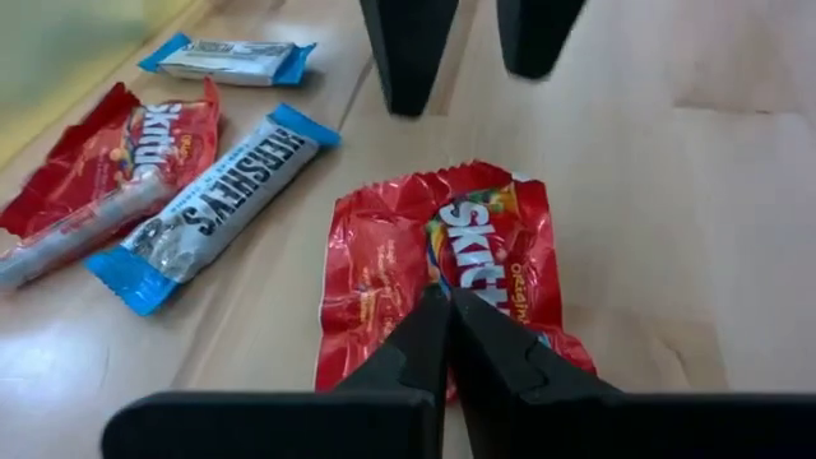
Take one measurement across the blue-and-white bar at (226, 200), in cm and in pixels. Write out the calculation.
True size ≈ 9.2 cm
Endpoints: (113, 291), (320, 125)
Apparent size = √((320 - 113)² + (291 - 125)²) = 265 px
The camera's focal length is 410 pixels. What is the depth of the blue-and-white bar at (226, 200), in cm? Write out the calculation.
Depth = focal length · true size / apparent size = 410 · 9.2 / 265 = 14.2 cm
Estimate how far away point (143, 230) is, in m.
0.140
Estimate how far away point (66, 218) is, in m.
0.144
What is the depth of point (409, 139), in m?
0.167
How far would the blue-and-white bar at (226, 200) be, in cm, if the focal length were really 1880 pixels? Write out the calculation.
Depth = focal length · true size / apparent size = 1880 · 9.2 / 265 = 65.3 cm
